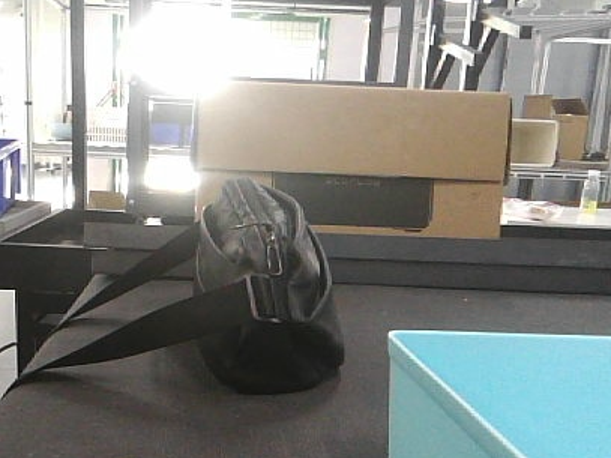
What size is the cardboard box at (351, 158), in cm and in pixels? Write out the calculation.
Real size ≈ 46.9 cm
Opposite edges: (196, 148), (504, 168)
Size in the image = sqrt((504 - 196)^2 + (168 - 148)^2) = 309 px
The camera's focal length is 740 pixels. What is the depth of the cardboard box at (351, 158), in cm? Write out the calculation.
Depth = focal length * real size / size in the image = 740 * 46.9 / 309 = 112.3 cm
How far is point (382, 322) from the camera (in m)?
0.940
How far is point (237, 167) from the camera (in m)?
1.138
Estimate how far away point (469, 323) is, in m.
0.950
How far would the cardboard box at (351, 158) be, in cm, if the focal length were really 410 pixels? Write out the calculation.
Depth = focal length * real size / size in the image = 410 * 46.9 / 309 = 62.2 cm
